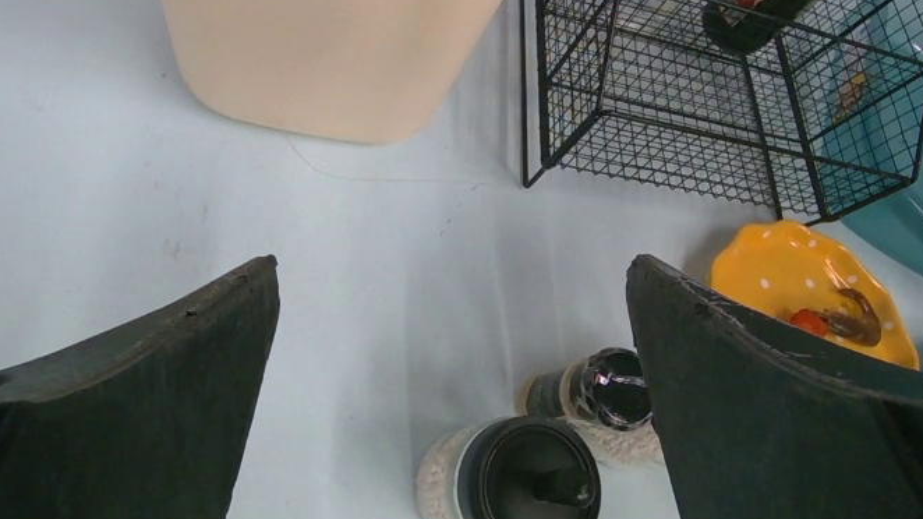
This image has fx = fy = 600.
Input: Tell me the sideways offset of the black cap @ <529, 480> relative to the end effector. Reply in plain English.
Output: Taken left-right from the claw, the black cap @ <529, 480> is located 33 mm right.
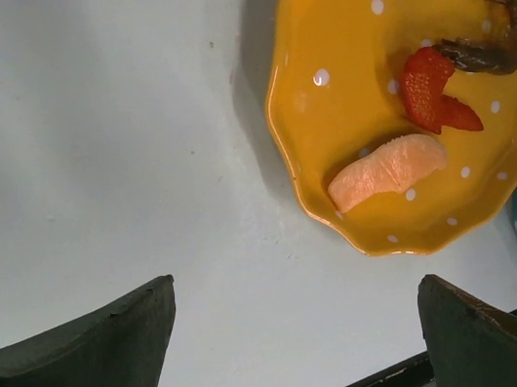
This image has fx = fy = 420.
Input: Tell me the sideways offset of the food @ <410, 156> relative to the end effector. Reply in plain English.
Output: Taken left-right from the claw, the food @ <410, 156> is located 66 mm right.
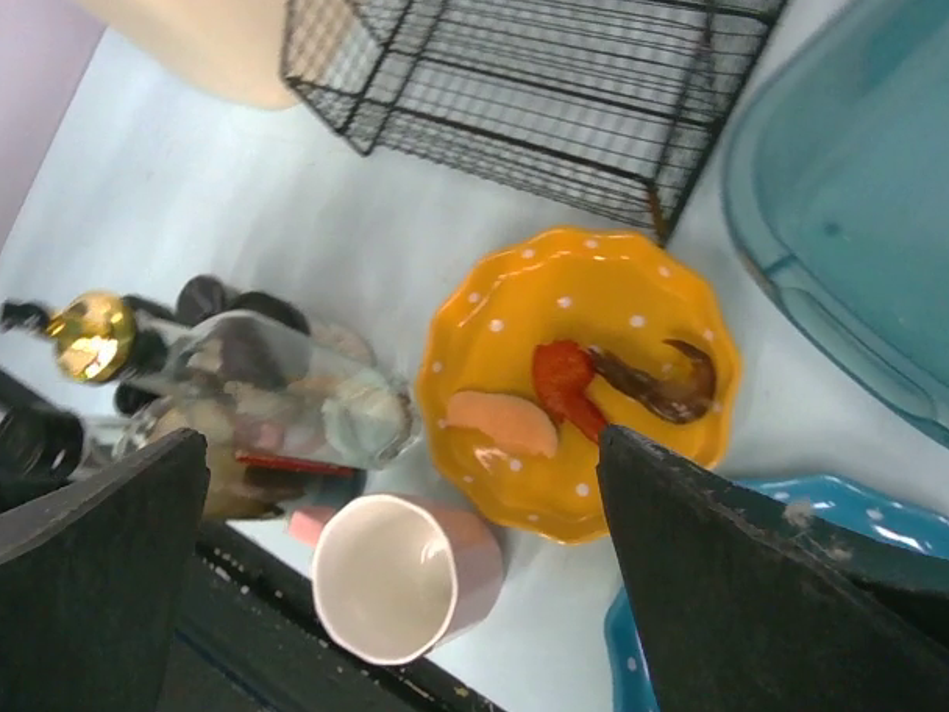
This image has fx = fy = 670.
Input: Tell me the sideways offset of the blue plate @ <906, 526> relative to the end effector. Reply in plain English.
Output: Taken left-right from the claw, the blue plate @ <906, 526> is located 245 mm right.
